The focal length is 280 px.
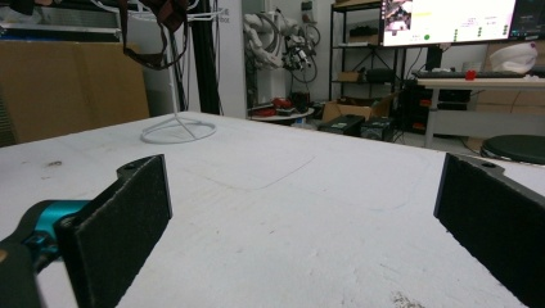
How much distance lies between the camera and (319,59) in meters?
3.371

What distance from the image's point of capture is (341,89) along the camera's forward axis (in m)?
3.357

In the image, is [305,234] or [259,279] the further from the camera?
[305,234]

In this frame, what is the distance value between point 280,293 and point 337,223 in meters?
0.085

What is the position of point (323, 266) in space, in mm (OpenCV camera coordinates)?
(34, 76, 188)

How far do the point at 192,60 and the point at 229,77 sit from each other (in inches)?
39.88

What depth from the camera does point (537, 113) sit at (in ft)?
5.693

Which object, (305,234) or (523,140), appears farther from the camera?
(523,140)

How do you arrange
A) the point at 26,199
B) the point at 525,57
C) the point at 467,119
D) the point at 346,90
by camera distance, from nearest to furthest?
the point at 26,199
the point at 525,57
the point at 467,119
the point at 346,90

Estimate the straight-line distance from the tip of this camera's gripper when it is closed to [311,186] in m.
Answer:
0.191

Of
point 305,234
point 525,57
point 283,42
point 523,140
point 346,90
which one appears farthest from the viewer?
point 346,90

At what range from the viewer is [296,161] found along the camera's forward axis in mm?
373

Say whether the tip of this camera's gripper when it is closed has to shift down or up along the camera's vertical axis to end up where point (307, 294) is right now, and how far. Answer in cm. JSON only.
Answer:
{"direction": "down", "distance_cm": 7.8}

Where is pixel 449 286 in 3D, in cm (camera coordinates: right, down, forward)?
(10.7, 8.1, 16.7)

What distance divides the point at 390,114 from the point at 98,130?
2.657 m

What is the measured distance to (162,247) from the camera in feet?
0.697

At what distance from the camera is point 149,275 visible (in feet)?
0.609

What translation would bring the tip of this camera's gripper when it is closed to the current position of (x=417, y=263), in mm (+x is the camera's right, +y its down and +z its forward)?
(88, 68, 74)

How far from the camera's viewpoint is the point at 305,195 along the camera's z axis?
11.06 inches

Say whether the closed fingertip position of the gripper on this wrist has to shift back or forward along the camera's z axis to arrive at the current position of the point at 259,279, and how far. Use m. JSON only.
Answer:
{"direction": "forward", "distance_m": 0.067}

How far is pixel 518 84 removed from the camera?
1.096 meters

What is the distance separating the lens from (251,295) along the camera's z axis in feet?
0.547

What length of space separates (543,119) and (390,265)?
6.009 ft

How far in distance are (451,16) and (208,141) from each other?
1.536 metres

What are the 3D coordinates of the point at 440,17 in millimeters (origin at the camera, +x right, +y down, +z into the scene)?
(864, -702, 1426)

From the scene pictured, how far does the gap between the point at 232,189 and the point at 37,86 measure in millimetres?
1844
